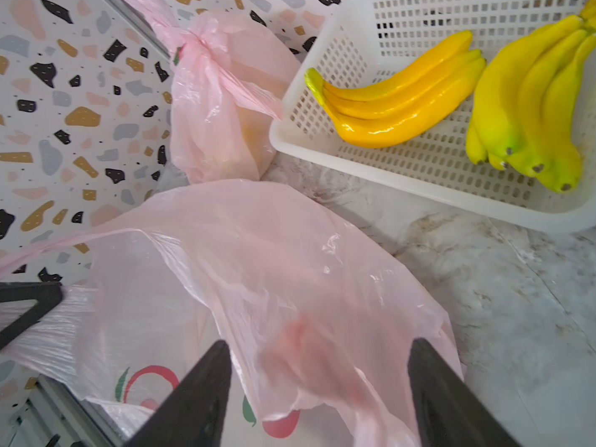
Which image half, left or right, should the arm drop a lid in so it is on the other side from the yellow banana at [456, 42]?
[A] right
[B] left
[B]
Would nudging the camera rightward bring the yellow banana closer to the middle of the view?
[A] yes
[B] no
[A]
